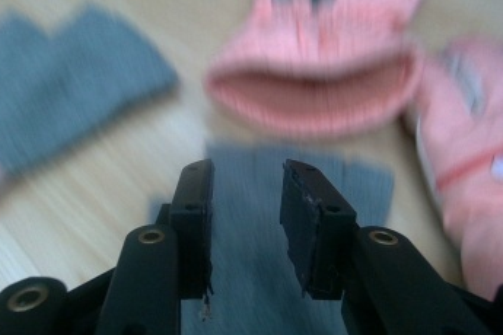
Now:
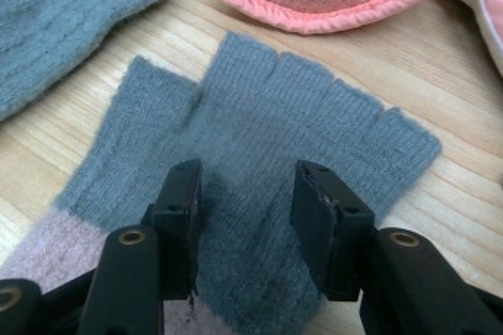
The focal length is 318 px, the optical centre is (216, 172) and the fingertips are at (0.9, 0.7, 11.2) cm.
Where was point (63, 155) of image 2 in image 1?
[69, 209]
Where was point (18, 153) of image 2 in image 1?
[32, 200]
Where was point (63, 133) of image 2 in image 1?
[71, 189]
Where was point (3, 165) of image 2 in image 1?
[19, 209]
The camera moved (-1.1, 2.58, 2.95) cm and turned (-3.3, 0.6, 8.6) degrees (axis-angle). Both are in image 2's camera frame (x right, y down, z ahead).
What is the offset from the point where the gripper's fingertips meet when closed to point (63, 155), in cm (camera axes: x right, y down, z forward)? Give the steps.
Same point in image 1: (69, 209)
Lens distortion: small
With the camera's turn undone = (69, 209) rotated by (3.3, -0.6, -8.6) degrees = (72, 212)
Parallax in y = 212 − 155 = 57 px
Pixels from centre = 212 − 172 = 40 px
Depth = (focal length × move down − pixels from centre × move ahead) ÷ parallax = (318 × 2.58 − 40 × 2.95) ÷ 57 = (820.44 − 118) ÷ 57 = 702.44 ÷ 57 = 12.3 cm
Right of the camera = (x − centre x) × depth ÷ focal length = (63 − 216) × 12.3 ÷ 318 = -5.9 cm
Down from the camera = (y − centre y) × depth ÷ focal length = (155 − 172) × 12.3 ÷ 318 = -0.7 cm
Offset = (right, down, depth) − fingertips = (-5.9, -0.7, 12.3) − (0.9, 0.7, 11.2) = (-6.8, -1.4, 1.1) cm
Would the fingertips close on that exact spot? no
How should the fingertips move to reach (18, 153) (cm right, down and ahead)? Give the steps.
Same point in image 1: (32, 200)
Lens distortion: small
With the camera's turn undone = (32, 200) rotated by (3.3, -0.6, -8.6) degrees = (34, 209)
Parallax in y = 209 − 153 = 56 px
Pixels from centre = 209 − 172 = 37 px
Depth = (focal length × move down − pixels from centre × move ahead) ÷ parallax = (318 × 2.58 − 37 × 2.95) ÷ 56 = (820.44 − 109.15) ÷ 56 = 711.29 ÷ 56 = 12.7 cm
Right of the camera = (x − centre x) × depth ÷ focal length = (18 − 216) × 12.7 ÷ 318 = -7.9 cm
Down from the camera = (y − centre y) × depth ÷ focal length = (153 − 172) × 12.7 ÷ 318 = -0.8 cm
Offset = (right, down, depth) − fingertips = (-7.9, -0.8, 12.7) − (0.9, 0.7, 11.2) = (-8.8, -1.5, 1.5) cm
Would the fingertips close on that exact spot? no
